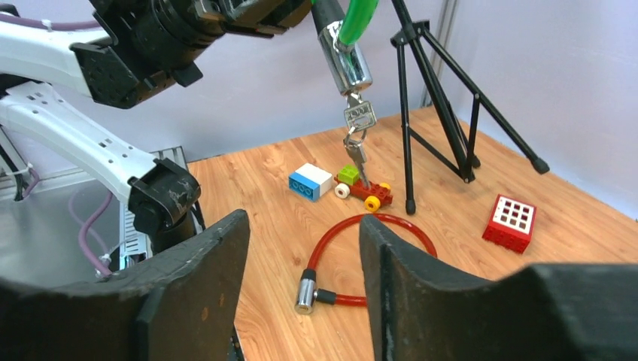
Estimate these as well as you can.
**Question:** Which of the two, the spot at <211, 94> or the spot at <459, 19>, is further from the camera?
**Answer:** the spot at <459, 19>

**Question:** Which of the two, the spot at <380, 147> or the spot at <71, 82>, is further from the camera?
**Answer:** the spot at <380, 147>

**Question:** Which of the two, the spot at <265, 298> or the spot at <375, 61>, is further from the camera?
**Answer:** the spot at <375, 61>

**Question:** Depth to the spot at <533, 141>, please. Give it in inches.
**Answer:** 28.8in

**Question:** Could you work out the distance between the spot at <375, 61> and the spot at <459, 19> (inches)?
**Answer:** 9.7in

